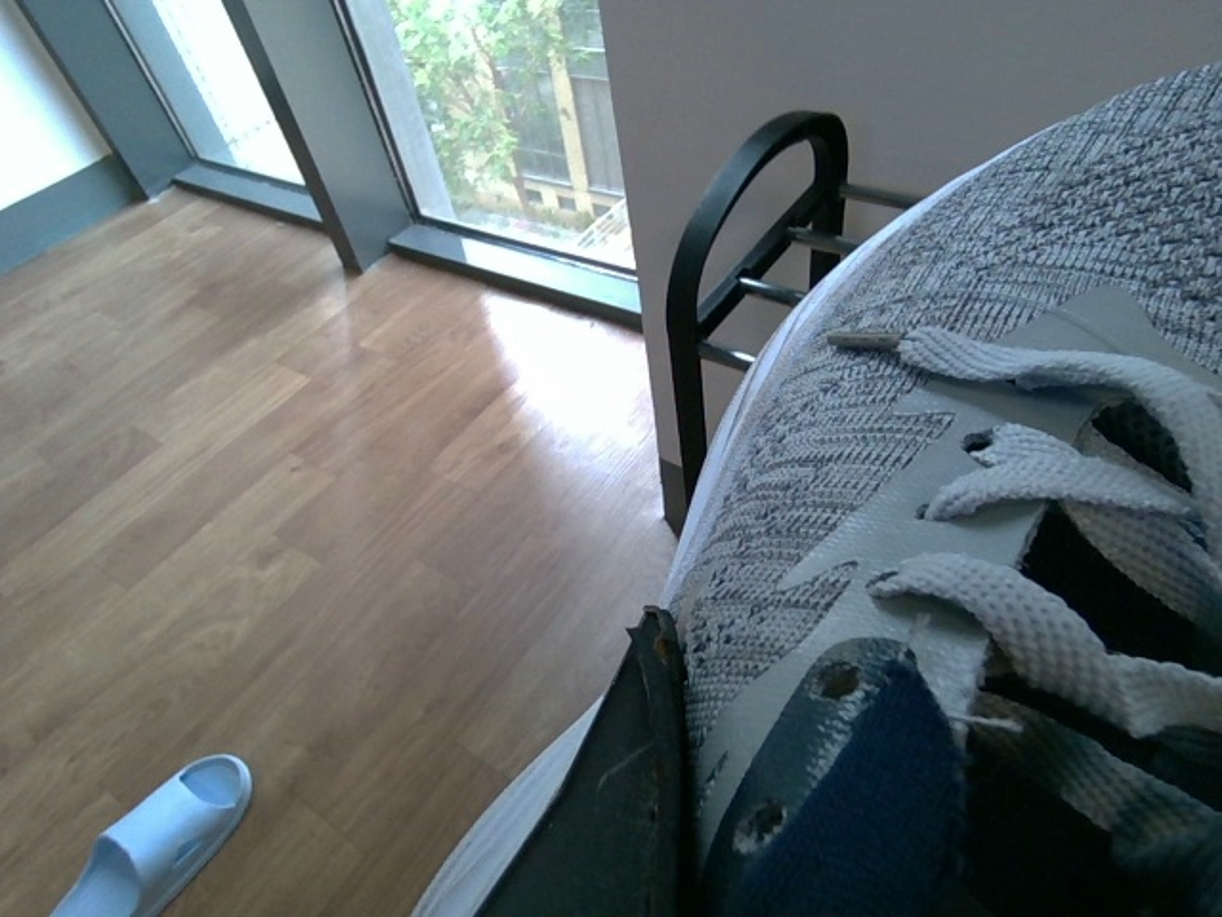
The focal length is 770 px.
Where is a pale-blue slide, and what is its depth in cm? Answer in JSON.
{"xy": [161, 843], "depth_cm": 79.8}
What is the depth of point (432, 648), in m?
1.000
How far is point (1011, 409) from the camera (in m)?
0.095
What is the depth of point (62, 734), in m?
0.980
